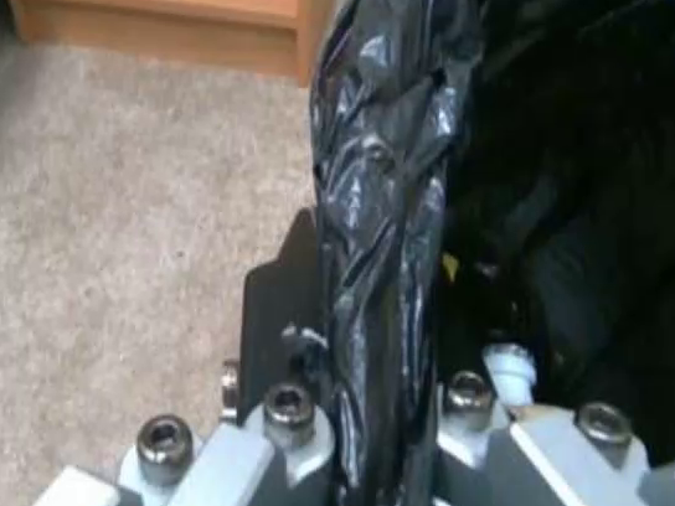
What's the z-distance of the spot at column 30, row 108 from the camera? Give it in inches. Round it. about 26 inches
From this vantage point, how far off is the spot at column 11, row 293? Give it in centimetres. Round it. about 50 centimetres
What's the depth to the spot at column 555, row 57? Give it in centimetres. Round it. about 17 centimetres
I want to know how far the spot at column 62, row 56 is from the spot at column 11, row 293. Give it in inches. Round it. about 12 inches
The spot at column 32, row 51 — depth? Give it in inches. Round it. about 28 inches
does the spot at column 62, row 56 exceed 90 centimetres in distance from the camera no
